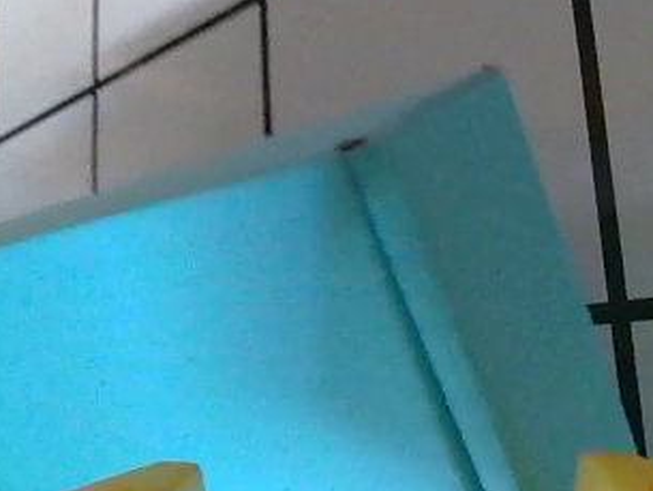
Q1. Which sits in front relative to the camera, the point at (337, 93) or the point at (606, 116)?
A1. the point at (606, 116)

Q2. How far away from the viewer does the point at (651, 101) sit? Roughly is fine.
A2. 152 millimeters

Q3. Camera-to-point at (138, 76) range? Roughly is fine.
A3. 291 millimeters

Q4. How far off is the point at (133, 63) from whoever took this picture? Roughly is fine.
A4. 295 millimeters

Q5. Can you estimate how far the point at (97, 121) is from the point at (337, 93)? Roughly is fine.
A5. 130 millimeters

Q6. How far away from the viewer does the point at (97, 121) sit? Roughly is fine.
A6. 313 millimeters

Q7. Please determine how far apart the point at (138, 76) and the point at (153, 468) are. Roughly is fine.
A7. 222 millimeters

Q8. Work out how far the point at (153, 468) is from the camera's viewpoint. Roughly is fine.
A8. 90 millimeters

